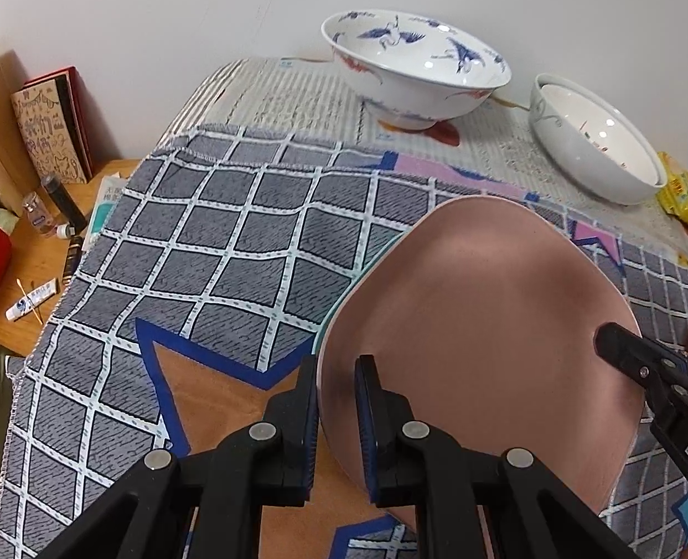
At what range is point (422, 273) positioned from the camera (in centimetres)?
15.0

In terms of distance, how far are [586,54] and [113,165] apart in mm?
775

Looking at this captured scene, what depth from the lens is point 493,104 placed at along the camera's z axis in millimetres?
362

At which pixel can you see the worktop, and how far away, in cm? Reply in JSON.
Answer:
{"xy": [286, 93], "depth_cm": 31.4}

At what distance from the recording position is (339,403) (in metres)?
0.115

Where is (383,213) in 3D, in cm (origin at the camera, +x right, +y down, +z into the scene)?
(2.6, -4.3, 22.2)

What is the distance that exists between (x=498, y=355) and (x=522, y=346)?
0.047ft

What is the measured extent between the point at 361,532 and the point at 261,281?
14.8 centimetres

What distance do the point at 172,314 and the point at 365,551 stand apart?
0.538 feet

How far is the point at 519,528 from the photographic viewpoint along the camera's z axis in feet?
0.153

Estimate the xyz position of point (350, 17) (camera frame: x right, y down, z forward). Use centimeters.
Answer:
(0.8, -27.1, 27.7)

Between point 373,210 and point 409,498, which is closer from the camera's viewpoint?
point 409,498

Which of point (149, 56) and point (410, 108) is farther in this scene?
point (149, 56)

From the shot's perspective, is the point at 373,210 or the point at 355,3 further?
the point at 355,3

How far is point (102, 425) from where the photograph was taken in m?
0.132

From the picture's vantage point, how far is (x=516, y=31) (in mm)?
294

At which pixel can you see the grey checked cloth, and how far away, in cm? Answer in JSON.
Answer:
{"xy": [208, 237], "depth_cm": 21.1}

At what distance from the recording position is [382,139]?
29.0 centimetres

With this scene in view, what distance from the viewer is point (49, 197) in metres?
0.366
